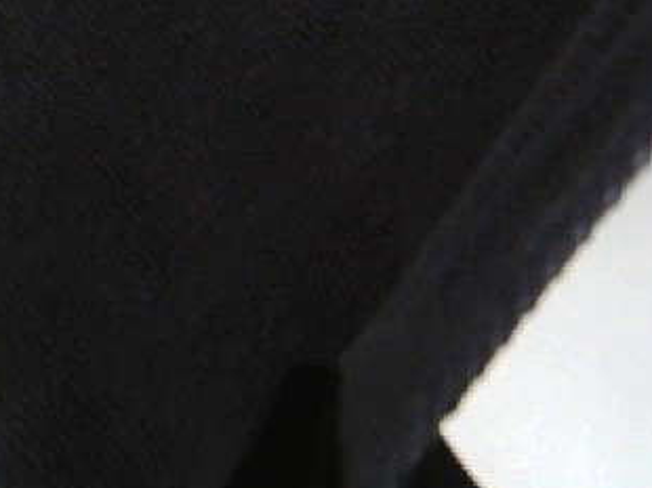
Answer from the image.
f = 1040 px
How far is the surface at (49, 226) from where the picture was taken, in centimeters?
I'd estimate 12.1 cm.
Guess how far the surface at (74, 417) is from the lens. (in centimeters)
Around 11.8 cm.
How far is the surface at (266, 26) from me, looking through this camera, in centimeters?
About 11.5 cm from the camera.
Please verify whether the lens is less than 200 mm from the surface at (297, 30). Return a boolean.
True
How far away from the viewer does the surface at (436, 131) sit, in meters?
I'd say 0.108 m.
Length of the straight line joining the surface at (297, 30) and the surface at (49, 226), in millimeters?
That's roughly 37 mm.
